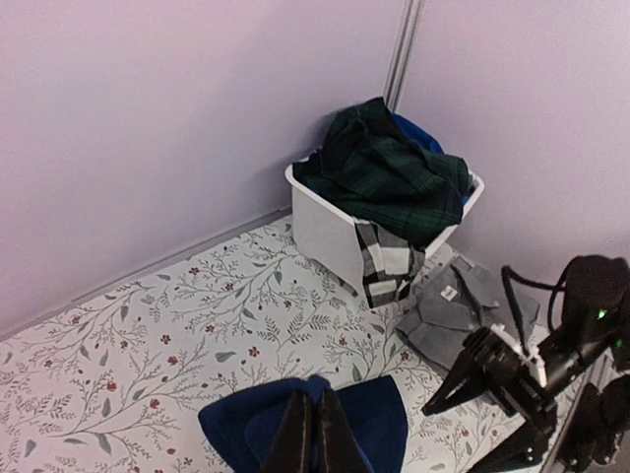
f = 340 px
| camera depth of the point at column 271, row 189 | 69.7 cm |
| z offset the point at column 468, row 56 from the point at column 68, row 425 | 24.3 cm |
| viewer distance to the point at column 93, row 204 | 44.1 cm |
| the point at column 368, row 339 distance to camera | 53.0 cm |
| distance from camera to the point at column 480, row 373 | 29.9 cm |
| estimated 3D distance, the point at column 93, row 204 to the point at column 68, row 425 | 33.6 cm |
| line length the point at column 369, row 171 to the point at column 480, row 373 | 35.0 cm |
